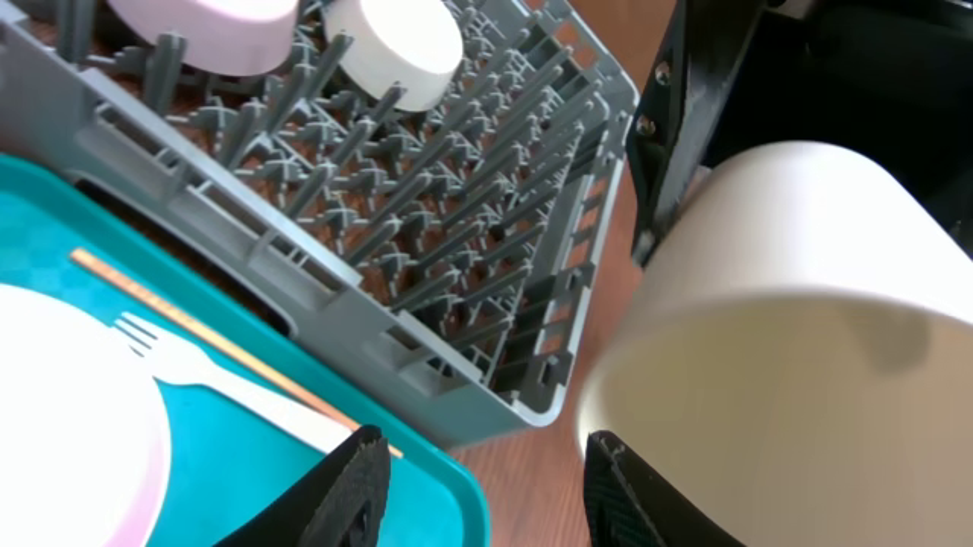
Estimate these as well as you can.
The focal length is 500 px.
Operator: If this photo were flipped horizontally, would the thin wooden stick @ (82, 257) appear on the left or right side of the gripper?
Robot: right
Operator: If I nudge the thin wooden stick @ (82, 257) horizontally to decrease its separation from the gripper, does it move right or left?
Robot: right
